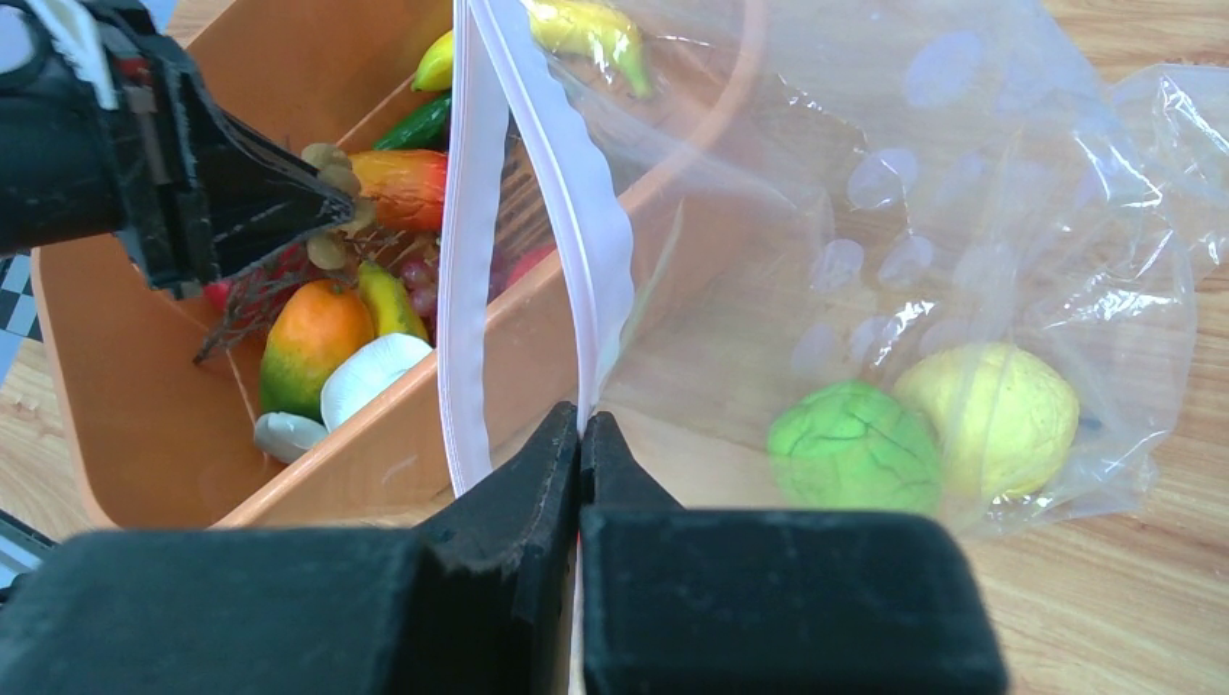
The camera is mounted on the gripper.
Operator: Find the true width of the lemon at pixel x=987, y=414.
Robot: approximately 5.8 cm
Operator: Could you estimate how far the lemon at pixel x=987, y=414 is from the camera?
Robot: approximately 26.5 cm
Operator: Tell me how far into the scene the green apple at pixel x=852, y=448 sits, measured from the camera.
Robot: approximately 27.2 cm
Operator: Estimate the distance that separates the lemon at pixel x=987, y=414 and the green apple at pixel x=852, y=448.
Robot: approximately 5.8 cm
